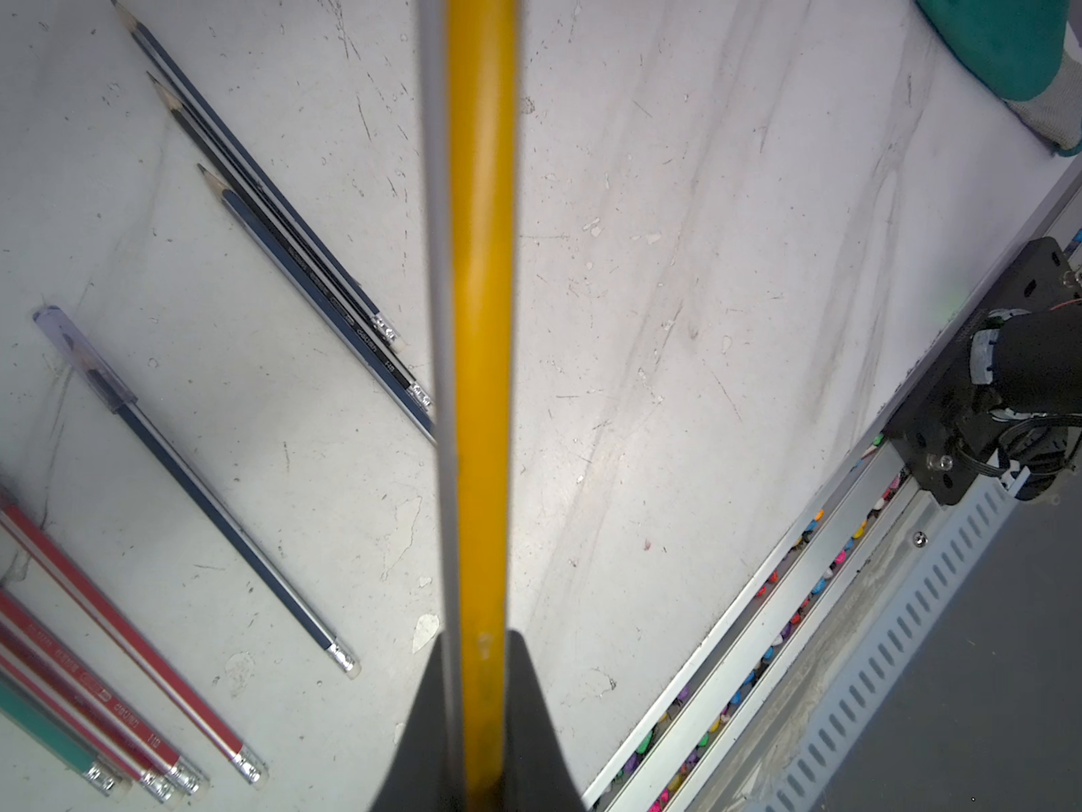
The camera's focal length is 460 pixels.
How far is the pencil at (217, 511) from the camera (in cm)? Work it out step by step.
Actual size ≈ 19.9 cm
Edge pixels: (41, 309), (358, 673)
Size in the image = √((358 − 41)² + (673 − 309)²) = 483 px
Depth = focal length × actual size / size in the image = 460 × 19.9 / 483 = 19.0 cm
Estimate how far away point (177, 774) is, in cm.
20.0
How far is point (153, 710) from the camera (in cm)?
19.9
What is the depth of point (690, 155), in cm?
26.9
